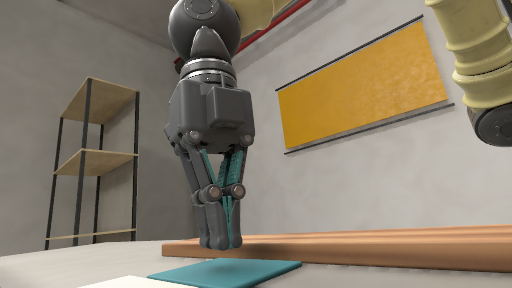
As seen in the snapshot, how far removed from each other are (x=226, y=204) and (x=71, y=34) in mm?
4762

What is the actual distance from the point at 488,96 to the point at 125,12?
4820 millimetres

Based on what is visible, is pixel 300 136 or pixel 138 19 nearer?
pixel 300 136

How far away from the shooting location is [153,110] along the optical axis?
4402mm

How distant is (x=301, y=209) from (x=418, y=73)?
183.7cm

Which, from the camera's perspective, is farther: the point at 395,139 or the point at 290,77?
the point at 290,77

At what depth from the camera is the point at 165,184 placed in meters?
4.20

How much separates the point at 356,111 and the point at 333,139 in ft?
1.23

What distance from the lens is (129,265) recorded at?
35.2 cm

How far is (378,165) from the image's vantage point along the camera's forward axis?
2.45 meters

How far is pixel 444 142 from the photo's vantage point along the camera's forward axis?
2116mm

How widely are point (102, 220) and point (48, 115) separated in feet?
5.16

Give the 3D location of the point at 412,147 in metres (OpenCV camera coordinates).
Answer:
(1.425, 0.032, 2.271)

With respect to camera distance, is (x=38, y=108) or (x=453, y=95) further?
(x=38, y=108)

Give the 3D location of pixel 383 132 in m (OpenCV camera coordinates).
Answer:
(1.256, -0.113, 2.456)

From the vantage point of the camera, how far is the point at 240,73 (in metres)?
4.06

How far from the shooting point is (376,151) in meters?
2.48

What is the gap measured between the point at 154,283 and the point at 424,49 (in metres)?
2.80

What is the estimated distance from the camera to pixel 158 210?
13.123 ft

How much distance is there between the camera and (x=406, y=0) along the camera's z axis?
2476 mm

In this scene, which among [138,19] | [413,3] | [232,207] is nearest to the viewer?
[232,207]

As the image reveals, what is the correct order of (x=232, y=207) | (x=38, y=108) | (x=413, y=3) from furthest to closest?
(x=38, y=108) → (x=413, y=3) → (x=232, y=207)

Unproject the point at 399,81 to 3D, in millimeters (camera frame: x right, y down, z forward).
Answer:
(1366, -595, 2373)
